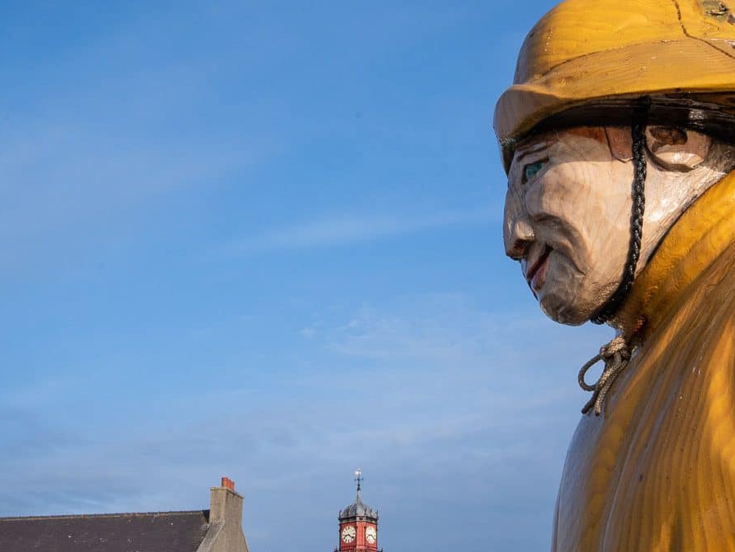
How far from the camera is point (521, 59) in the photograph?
2080mm

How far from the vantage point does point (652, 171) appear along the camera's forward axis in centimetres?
189

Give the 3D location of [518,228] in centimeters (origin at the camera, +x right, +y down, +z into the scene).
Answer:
(32, -10, 207)

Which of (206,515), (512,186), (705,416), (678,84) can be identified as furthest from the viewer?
(206,515)

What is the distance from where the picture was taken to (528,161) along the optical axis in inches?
80.4

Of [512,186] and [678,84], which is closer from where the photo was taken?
[678,84]

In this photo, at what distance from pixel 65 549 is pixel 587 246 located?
119ft

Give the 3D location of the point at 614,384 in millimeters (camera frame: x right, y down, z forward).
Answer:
(486, 211, 1920)

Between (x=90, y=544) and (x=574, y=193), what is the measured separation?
36.2 metres

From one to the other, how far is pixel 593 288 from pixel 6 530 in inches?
1517

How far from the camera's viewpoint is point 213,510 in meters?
36.4

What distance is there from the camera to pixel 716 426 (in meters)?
1.38

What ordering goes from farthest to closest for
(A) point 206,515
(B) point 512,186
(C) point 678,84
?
(A) point 206,515, (B) point 512,186, (C) point 678,84

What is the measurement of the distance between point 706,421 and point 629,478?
0.20 meters

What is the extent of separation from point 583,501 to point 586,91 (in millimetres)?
749

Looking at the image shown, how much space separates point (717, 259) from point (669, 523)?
578mm

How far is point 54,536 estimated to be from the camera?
36134mm

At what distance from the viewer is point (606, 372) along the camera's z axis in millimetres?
1960

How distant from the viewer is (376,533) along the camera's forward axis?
5546 cm

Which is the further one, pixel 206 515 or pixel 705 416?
pixel 206 515

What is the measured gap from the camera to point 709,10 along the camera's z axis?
1989 millimetres

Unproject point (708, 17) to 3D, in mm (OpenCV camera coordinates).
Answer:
(695, -526, 1965)

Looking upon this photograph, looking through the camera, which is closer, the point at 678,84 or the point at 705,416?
the point at 705,416
